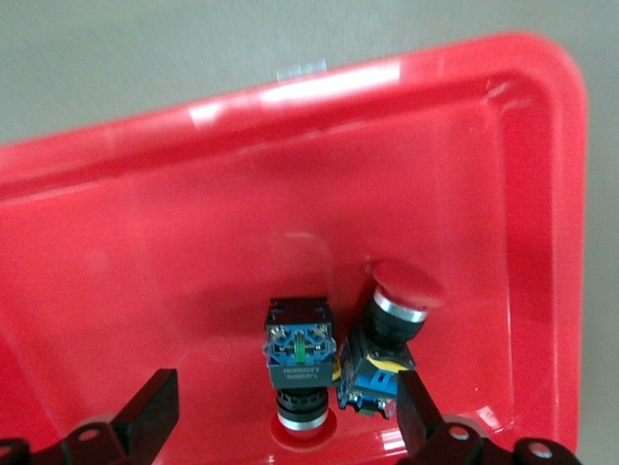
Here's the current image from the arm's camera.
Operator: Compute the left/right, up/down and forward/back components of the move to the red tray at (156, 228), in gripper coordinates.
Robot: left: 2.8 in, then up: 2.5 in, then forward: 1.3 in
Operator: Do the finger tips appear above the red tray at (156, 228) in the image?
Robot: no
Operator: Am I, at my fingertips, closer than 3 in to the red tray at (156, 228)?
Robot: no
